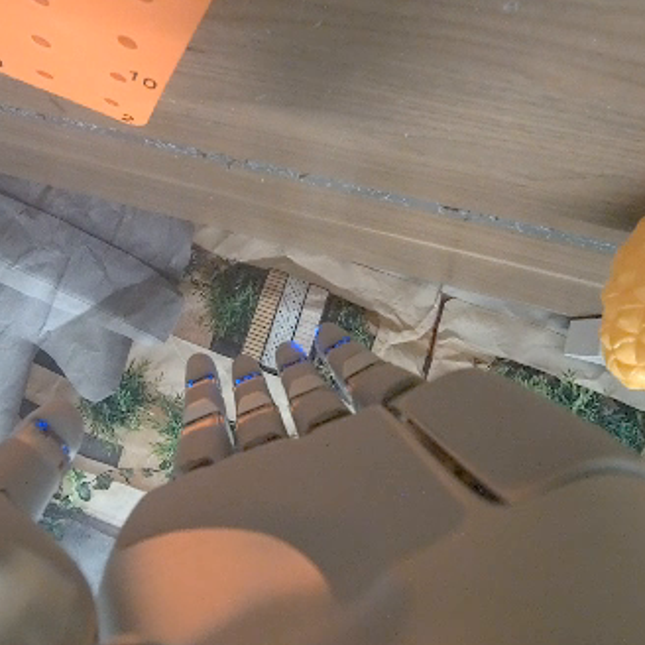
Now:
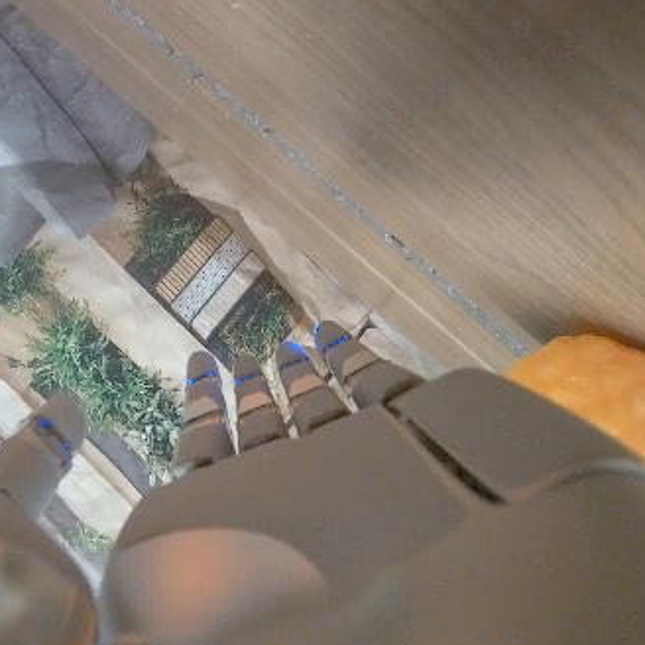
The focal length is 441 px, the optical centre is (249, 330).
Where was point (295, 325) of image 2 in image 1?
[377, 330]
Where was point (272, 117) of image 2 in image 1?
[305, 163]
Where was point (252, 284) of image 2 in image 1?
[323, 311]
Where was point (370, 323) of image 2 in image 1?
[446, 296]
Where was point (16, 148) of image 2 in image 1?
[88, 293]
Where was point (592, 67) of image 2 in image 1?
[581, 5]
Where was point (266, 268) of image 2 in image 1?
[330, 292]
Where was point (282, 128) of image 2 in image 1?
[316, 168]
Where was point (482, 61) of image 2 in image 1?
[486, 42]
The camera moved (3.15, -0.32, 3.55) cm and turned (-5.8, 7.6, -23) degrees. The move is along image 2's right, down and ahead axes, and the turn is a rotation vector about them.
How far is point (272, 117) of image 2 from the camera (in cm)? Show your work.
Match in image 1: (305, 163)
Lens distortion: small, but non-square pixels can throw off triangulation
Estimated depth ≈ 26.9 cm
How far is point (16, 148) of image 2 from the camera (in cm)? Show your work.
Match in image 1: (88, 293)
Lens distortion: small, but non-square pixels can throw off triangulation
Estimated depth ≈ 57.1 cm
